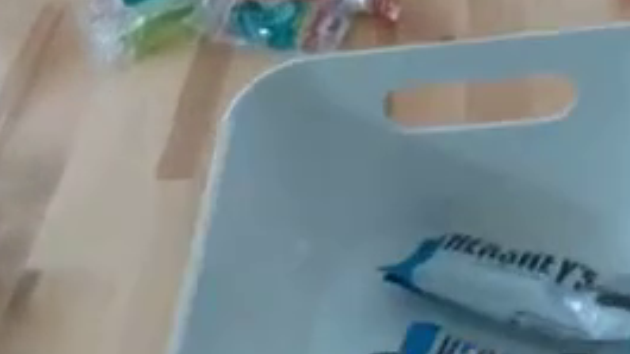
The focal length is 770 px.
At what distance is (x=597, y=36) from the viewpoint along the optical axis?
208 mm

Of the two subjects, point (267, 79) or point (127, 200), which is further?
point (127, 200)

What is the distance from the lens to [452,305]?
246 mm

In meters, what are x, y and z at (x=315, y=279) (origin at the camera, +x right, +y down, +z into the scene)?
(0.001, 0.035, 0.263)

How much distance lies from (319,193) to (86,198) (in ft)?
0.418

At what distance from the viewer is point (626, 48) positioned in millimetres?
208

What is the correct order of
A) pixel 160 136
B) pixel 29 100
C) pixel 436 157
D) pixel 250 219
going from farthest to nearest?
1. pixel 29 100
2. pixel 160 136
3. pixel 436 157
4. pixel 250 219

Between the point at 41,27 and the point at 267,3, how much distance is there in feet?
0.422

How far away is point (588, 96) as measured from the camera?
0.725 feet

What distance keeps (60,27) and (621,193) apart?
1.016ft

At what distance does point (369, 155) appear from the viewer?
247 millimetres

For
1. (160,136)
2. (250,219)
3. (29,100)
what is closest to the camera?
(250,219)

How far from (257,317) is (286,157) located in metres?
0.049

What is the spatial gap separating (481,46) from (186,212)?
0.149 metres

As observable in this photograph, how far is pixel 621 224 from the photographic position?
0.245m

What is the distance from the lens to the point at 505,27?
0.345 m

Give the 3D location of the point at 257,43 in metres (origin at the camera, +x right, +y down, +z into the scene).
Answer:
(-0.026, -0.062, 0.378)

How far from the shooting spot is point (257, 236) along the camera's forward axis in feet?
0.744

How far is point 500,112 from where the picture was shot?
0.291m

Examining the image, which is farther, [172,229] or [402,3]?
[402,3]

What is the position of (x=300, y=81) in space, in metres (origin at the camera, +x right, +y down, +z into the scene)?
(-0.003, -0.027, 0.230)

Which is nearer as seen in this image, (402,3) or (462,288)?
(462,288)

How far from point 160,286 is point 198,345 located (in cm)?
11.5
